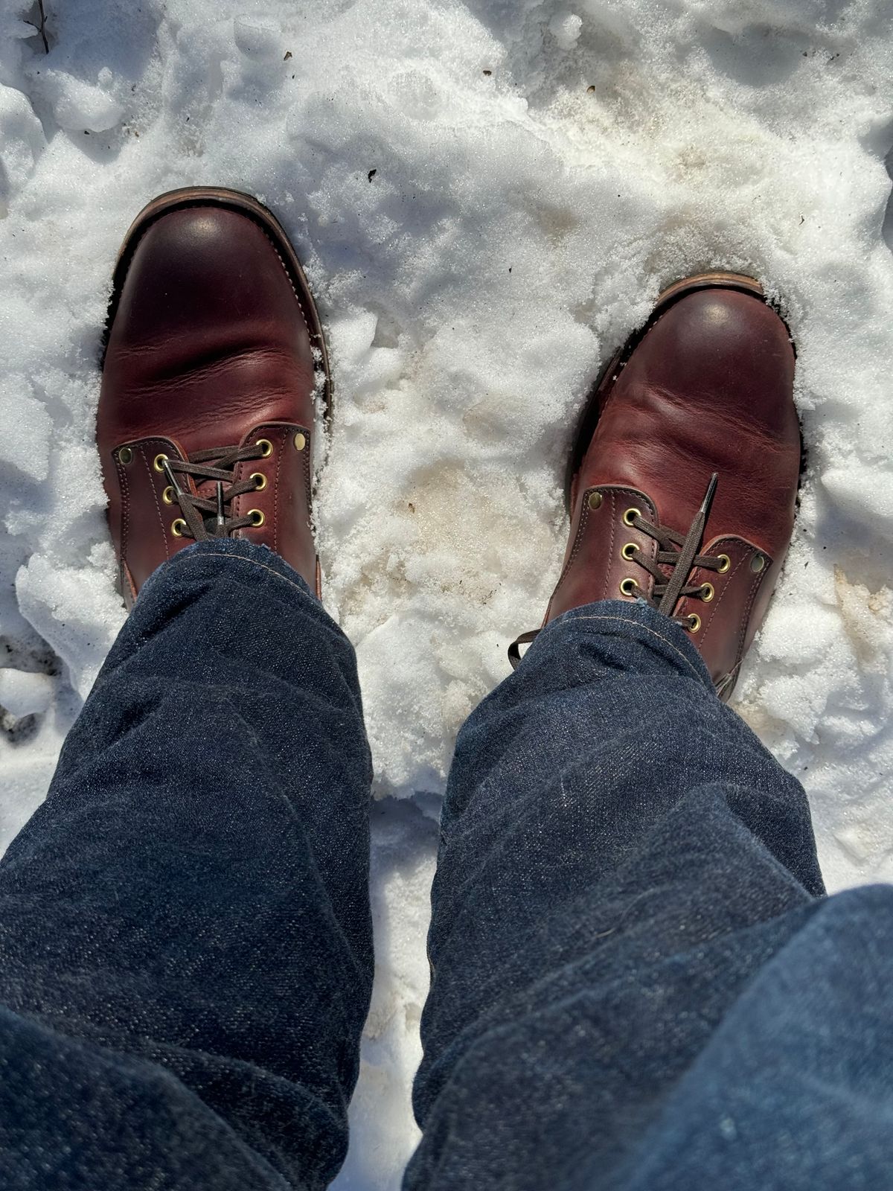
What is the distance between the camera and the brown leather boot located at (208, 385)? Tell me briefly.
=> Measured from the camera, the brown leather boot located at (208, 385) is 49.5 cm away.
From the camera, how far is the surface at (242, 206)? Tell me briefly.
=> From where the picture was taken, the surface at (242, 206) is about 47.3 cm away.
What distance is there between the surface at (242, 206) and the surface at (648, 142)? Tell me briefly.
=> A string stretched from the surface at (242, 206) to the surface at (648, 142) would measure 19.0 cm.
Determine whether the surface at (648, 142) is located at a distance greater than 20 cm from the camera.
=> yes
